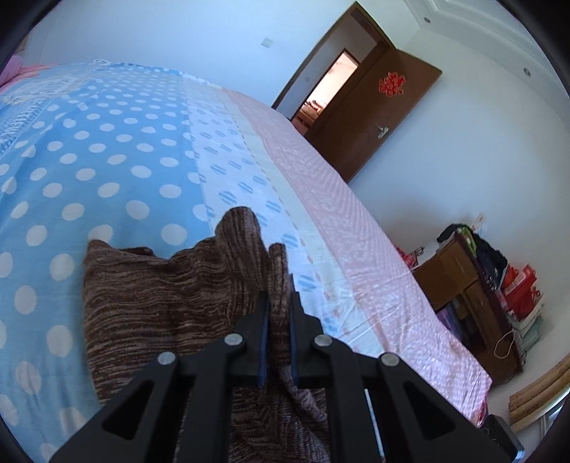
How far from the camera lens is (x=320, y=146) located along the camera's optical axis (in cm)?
240.8

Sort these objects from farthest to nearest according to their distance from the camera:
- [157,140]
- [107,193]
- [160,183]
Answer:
[157,140] > [160,183] > [107,193]

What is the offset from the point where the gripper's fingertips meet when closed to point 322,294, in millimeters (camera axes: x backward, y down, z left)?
(-182, 39, -65)

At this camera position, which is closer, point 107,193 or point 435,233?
point 107,193

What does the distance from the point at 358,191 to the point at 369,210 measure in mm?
237

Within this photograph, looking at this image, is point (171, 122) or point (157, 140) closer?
point (157, 140)

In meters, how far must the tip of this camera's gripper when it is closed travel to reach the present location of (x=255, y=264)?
0.027

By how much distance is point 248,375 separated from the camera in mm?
62

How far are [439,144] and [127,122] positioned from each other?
2.230 meters

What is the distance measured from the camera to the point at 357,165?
6.743ft

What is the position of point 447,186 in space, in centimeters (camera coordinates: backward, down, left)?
(-147.5, -51.4, -151.4)

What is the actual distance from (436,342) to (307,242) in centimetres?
44.2

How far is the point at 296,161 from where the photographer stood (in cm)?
61.8

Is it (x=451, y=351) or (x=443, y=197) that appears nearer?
(x=451, y=351)

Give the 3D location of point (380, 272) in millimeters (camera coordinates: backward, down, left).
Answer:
(-458, 65, -231)

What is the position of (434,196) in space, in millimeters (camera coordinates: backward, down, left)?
(-1591, -432, -1413)

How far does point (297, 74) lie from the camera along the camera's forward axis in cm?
168.5

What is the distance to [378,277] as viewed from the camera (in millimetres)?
440

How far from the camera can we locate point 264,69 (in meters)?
1.525

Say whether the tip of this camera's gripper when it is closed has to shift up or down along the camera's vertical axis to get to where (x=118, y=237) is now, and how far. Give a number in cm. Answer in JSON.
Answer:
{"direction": "up", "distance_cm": 4.2}

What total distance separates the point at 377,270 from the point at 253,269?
41.3cm

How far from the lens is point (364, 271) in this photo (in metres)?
0.423

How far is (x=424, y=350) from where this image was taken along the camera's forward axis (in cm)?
36.1

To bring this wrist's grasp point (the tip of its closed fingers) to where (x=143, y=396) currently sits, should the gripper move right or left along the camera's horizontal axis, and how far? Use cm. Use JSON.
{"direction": "left", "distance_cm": 4.3}

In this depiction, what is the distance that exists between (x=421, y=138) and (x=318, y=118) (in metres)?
1.344

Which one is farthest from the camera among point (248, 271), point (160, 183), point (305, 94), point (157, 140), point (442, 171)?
point (305, 94)

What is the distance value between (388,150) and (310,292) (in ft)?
6.925
